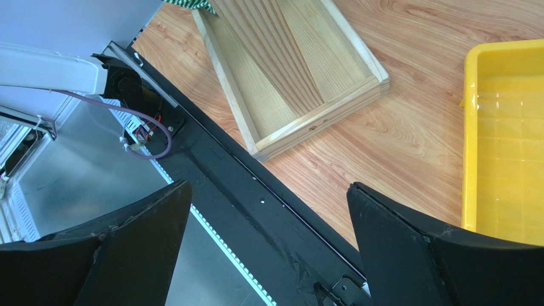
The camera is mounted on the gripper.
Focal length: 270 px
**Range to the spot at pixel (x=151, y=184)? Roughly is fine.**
0.57 metres

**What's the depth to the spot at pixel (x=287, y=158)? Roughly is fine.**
0.47 metres

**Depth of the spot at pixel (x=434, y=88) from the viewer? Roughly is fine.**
0.41 metres

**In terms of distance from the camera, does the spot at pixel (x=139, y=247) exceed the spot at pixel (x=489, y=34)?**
No

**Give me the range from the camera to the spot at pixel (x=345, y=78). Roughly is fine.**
0.46 metres

